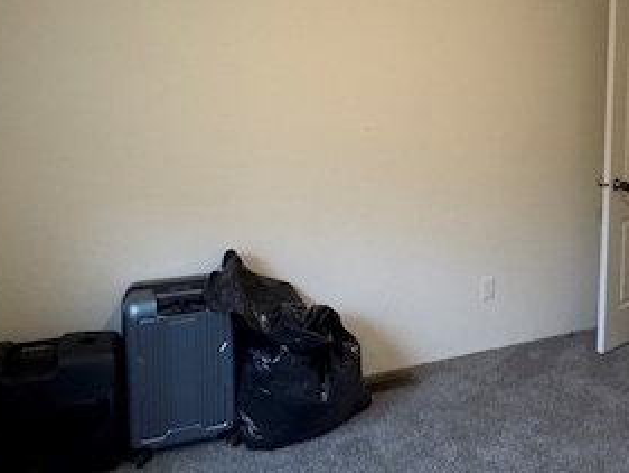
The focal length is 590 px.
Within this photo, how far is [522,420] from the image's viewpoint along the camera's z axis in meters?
2.62

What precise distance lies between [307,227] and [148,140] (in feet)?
2.68

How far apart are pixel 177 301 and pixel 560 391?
1780mm

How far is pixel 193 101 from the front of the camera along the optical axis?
8.43 feet

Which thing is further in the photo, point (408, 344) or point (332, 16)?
point (408, 344)

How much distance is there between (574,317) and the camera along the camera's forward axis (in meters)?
3.41

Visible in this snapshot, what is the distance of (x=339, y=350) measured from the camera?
2.62 m

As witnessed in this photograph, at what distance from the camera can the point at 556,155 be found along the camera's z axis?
3.11m

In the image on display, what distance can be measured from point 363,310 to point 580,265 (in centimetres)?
134

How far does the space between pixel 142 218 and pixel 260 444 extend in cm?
105

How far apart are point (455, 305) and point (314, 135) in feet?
3.86

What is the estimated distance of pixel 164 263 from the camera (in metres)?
2.70

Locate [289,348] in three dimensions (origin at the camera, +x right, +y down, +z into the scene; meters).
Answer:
(-0.08, 0.42, 2.48)

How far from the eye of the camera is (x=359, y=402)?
272 centimetres

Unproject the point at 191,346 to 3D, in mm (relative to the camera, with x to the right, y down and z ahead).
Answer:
(-470, 403, 2483)

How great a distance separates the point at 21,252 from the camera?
2.57 m

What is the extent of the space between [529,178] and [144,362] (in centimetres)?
207

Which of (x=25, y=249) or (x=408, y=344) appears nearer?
(x=25, y=249)

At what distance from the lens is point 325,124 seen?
2.72 m

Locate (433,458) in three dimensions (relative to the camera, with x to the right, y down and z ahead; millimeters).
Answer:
(472, 824, 2425)
